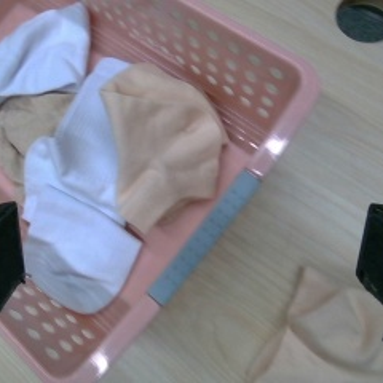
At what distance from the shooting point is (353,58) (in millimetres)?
277

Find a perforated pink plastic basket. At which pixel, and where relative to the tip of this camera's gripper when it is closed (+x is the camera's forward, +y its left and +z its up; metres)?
(278, 80), offset (0.094, -0.052, 0.071)

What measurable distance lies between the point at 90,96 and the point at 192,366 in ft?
0.69

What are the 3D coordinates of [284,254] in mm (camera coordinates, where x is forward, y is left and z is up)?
(248, -64, -44)

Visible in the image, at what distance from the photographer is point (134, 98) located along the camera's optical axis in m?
0.22

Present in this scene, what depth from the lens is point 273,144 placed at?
0.591ft

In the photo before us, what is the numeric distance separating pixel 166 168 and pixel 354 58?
6.73 inches

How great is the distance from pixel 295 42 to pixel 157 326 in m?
0.24

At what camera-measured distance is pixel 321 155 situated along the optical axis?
0.859 ft

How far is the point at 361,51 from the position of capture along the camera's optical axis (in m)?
0.28

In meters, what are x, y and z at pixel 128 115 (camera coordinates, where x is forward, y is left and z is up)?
(0.222, 0.041, 0.049)

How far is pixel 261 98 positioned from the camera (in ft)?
0.77

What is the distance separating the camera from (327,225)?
0.25 m

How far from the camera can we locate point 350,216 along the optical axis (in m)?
0.25

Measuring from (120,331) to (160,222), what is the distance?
0.340 ft

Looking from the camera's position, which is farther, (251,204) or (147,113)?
(251,204)

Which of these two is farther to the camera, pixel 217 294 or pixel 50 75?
pixel 50 75

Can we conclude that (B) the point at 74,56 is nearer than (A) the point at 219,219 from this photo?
No
